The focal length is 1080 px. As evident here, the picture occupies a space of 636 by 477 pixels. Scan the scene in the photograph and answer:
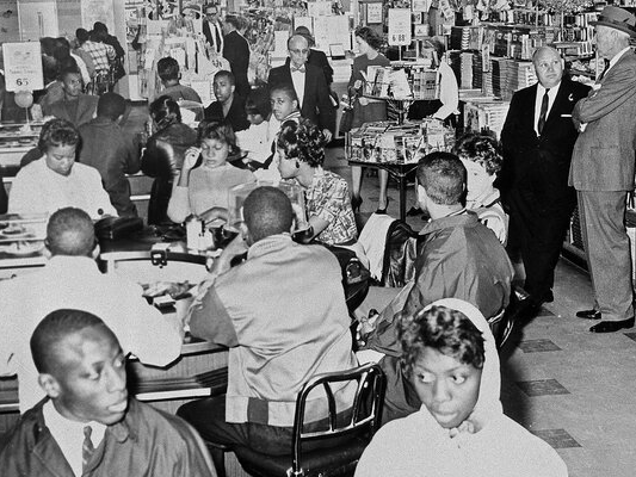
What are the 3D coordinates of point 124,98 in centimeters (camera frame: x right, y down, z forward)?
(-93, -67, 519)

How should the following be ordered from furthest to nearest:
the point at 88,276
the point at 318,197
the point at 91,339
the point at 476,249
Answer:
the point at 318,197 → the point at 476,249 → the point at 88,276 → the point at 91,339

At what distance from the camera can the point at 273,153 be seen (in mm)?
6372

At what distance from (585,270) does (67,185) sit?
15.9 ft

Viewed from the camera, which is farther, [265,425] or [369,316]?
[369,316]

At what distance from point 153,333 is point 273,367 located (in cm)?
43

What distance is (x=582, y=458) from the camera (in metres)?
4.93

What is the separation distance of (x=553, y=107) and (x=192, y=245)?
3.23 m

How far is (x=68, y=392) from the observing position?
267 cm

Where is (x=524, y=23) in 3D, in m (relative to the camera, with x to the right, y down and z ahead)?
(2.09, -2.19, 11.02)

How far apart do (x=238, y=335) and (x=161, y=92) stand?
2234mm

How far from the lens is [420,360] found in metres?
2.69

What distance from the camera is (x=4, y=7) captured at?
4.38 meters

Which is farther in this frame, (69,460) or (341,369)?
(341,369)

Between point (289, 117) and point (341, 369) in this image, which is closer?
point (341, 369)

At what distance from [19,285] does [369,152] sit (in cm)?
531

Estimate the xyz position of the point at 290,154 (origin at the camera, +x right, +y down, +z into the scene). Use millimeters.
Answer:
(-141, -433, 5585)

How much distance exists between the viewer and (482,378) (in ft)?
8.93

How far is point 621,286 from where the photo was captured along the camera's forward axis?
22.3 ft

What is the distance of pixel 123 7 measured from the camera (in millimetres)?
5154

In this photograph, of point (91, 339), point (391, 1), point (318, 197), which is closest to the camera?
point (91, 339)

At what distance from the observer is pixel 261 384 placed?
3.66 metres

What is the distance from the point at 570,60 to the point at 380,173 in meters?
2.17
